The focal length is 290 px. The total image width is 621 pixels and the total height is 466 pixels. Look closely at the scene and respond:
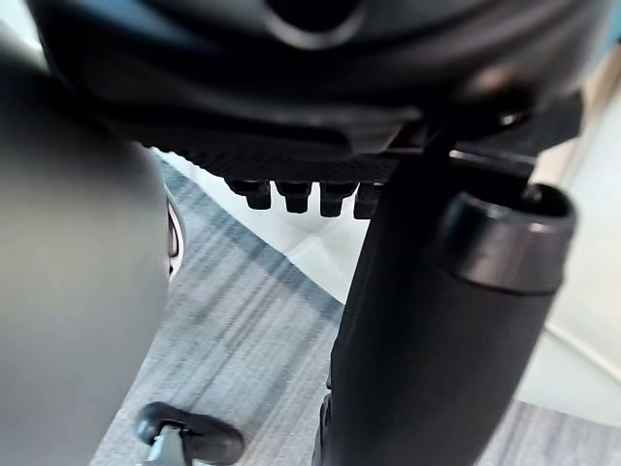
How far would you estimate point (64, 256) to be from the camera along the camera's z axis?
75 mm

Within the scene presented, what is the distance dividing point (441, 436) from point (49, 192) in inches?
4.08

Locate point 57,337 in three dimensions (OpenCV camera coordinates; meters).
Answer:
(-0.072, 0.025, 0.078)

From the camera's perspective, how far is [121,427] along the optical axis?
45.6 cm

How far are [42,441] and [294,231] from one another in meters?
0.297

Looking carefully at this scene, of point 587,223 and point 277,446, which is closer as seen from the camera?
point 587,223

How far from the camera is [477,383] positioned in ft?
0.167

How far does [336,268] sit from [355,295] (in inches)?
11.81

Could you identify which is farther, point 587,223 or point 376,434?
point 587,223

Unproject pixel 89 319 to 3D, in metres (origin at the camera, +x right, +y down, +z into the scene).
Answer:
(-0.070, 0.022, 0.086)

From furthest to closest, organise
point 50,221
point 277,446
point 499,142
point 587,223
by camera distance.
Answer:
point 277,446 > point 587,223 > point 50,221 > point 499,142

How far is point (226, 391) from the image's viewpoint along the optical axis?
0.513m

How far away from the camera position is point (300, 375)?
562 mm

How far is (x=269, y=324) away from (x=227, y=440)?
0.203 metres

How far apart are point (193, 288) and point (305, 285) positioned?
20.7 cm

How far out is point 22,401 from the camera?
0.073 metres

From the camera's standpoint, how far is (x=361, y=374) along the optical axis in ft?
0.206

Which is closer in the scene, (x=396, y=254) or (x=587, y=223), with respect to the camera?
(x=396, y=254)

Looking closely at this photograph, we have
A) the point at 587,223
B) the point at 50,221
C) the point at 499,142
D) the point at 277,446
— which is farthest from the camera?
the point at 277,446

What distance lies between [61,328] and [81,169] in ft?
0.143

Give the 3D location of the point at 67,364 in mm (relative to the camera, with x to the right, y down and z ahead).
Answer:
(-74, 34, 83)

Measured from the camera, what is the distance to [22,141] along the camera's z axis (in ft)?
0.207

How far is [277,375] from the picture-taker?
0.546 meters
